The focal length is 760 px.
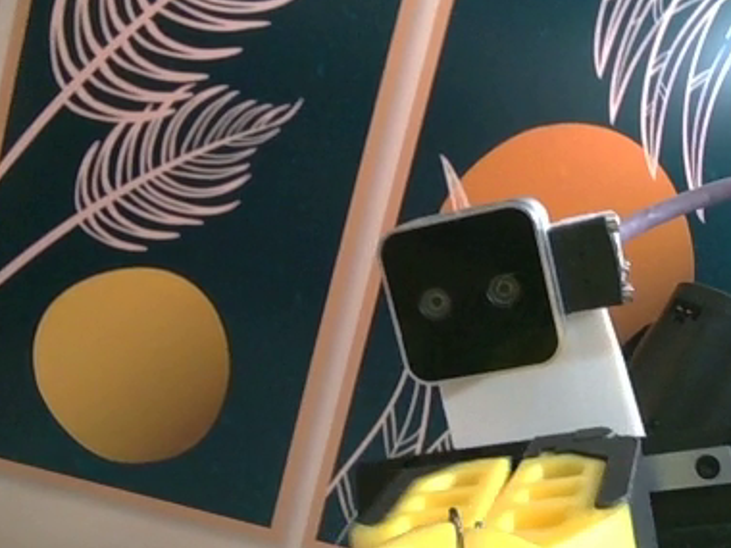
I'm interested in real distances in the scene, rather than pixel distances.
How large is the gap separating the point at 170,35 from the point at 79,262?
21.4cm

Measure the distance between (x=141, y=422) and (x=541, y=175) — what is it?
421 millimetres

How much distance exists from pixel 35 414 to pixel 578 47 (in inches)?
22.96

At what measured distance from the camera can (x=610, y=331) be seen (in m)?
0.189

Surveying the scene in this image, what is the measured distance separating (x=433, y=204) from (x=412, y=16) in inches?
6.36

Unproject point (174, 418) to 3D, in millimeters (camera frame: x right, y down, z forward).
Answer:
(-171, 131, 705)

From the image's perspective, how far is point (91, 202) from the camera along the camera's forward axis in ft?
2.287

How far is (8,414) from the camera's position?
721 mm

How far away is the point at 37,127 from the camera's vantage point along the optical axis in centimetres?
69.6

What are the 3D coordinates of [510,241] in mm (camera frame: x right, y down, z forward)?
(37, -8, 191)

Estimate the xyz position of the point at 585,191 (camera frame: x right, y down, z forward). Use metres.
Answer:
(0.192, -0.072, 0.650)

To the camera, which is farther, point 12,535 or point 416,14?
point 12,535

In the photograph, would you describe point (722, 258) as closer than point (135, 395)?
Yes

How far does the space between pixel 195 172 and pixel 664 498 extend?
56.8 centimetres

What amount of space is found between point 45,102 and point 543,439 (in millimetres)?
636

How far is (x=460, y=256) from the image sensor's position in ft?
0.645

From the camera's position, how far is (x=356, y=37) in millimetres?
660

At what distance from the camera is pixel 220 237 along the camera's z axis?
2.256ft

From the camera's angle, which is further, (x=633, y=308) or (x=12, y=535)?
(x=12, y=535)

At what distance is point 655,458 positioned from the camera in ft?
0.610

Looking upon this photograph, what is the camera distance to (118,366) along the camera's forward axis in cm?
70.7
